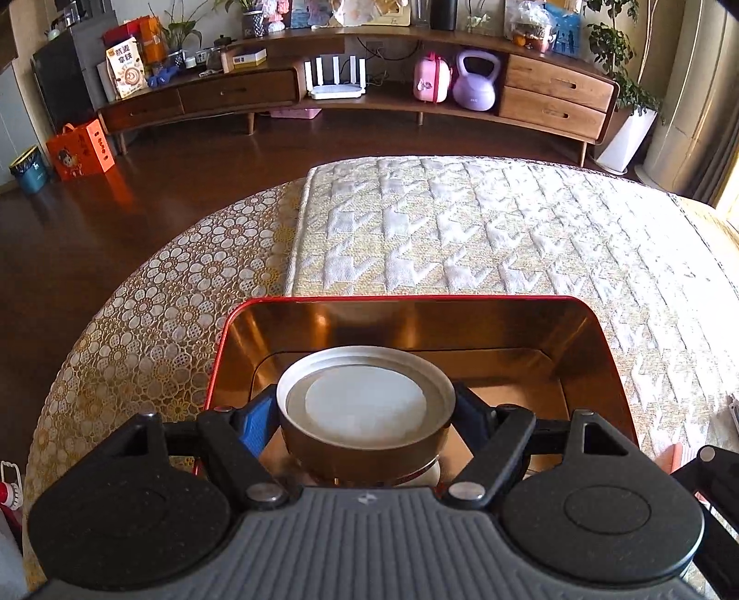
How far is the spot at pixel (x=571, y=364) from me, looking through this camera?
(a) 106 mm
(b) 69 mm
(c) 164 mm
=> c
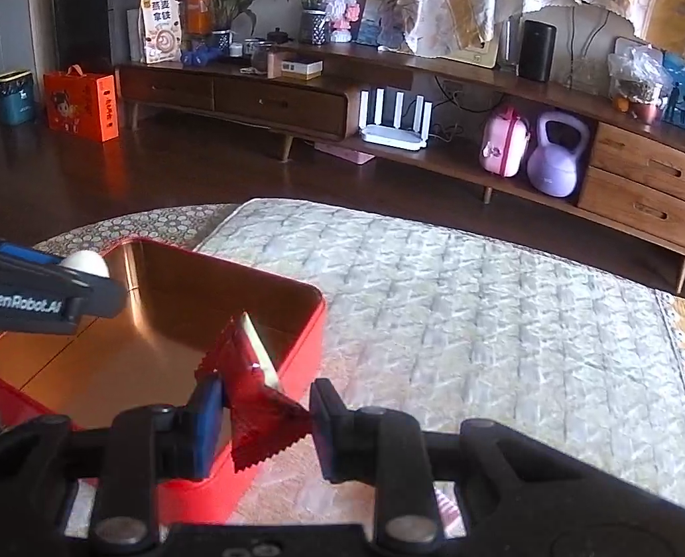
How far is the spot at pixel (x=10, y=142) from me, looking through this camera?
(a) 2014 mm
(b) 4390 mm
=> a
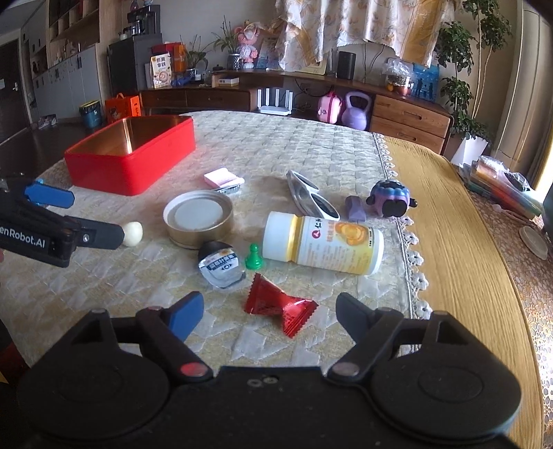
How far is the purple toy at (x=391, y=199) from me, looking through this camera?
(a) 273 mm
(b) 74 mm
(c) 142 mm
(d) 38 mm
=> a
